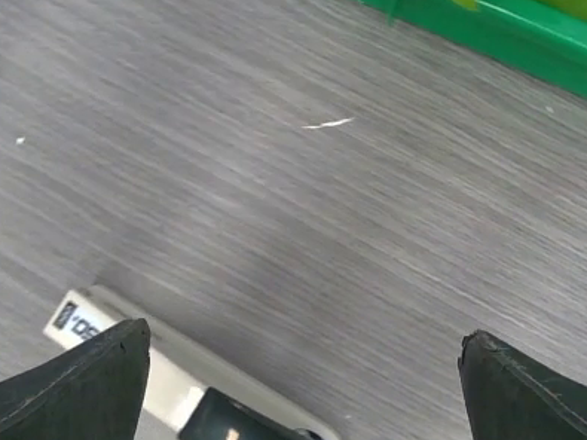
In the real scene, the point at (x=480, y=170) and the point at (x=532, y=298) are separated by 3 in, point to point.
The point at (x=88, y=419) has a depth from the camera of 4 in.
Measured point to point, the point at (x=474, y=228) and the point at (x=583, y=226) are 2 in apart.
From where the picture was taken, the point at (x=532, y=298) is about 11 in away.
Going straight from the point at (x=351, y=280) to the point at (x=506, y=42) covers 5 in.
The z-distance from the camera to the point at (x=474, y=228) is 11 in.
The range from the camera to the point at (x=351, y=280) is 11 in.
